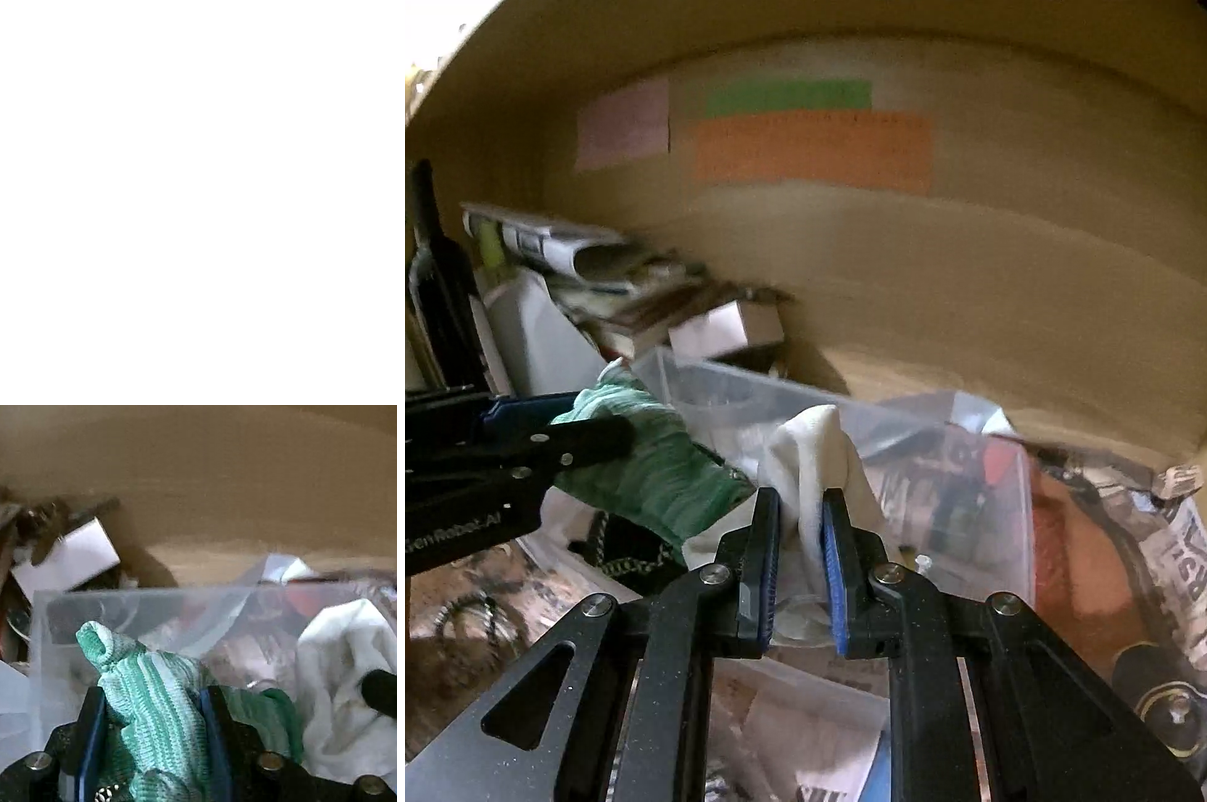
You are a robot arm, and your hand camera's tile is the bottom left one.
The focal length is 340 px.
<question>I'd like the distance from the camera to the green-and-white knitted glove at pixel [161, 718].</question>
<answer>10.3 cm</answer>
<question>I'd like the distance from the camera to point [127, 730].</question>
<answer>10.2 cm</answer>
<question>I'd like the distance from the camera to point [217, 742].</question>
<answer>9.0 cm</answer>
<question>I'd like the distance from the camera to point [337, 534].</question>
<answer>37.1 cm</answer>
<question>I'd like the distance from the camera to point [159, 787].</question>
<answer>9.2 cm</answer>
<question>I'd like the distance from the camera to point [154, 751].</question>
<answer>9.7 cm</answer>
